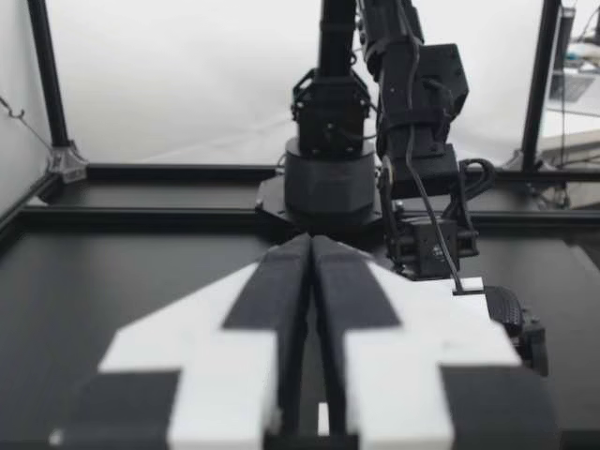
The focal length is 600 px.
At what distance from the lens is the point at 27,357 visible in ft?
1.768

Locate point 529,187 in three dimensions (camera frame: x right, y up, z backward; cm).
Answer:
(31.3, 5.0, -88.8)

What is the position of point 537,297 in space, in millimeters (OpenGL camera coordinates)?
(229, -79, -626)

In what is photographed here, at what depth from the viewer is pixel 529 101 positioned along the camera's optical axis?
0.907m

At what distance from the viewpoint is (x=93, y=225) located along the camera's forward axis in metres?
0.778

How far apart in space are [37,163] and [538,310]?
715mm

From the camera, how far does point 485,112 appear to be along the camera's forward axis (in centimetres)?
95.2

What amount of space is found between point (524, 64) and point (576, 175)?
18.7cm

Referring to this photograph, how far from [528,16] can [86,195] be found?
2.283ft

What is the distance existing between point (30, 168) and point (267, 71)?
410 mm

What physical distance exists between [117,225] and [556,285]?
0.539m

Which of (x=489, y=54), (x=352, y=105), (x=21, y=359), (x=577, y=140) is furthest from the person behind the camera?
(x=577, y=140)

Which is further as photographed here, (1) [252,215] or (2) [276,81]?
(2) [276,81]

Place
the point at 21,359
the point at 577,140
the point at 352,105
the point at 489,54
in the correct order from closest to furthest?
the point at 21,359 → the point at 352,105 → the point at 489,54 → the point at 577,140

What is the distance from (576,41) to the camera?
1.900 meters

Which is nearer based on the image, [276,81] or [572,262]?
[572,262]

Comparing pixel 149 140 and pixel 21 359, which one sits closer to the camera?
pixel 21 359

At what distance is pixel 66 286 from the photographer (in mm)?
648

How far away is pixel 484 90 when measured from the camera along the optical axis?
93.7 centimetres

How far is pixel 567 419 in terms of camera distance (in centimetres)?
46.9

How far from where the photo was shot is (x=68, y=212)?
78.4 centimetres

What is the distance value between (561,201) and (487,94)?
201mm

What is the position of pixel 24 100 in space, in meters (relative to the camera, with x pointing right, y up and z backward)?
(-0.412, 0.170, -0.837)
